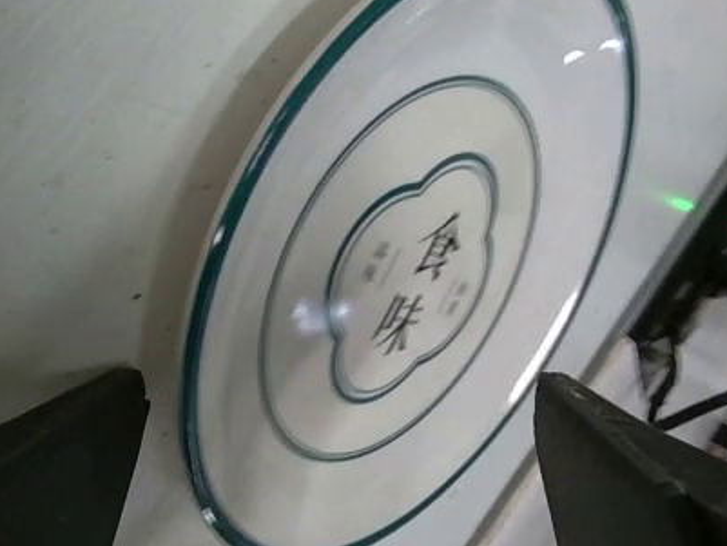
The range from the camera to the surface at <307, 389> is 193 mm.
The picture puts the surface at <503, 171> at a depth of 225 mm.
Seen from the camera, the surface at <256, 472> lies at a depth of 190 mm.
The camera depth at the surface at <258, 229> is 149 mm.
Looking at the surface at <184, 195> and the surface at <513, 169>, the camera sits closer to the surface at <184, 195>.
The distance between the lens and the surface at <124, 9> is 117 mm.
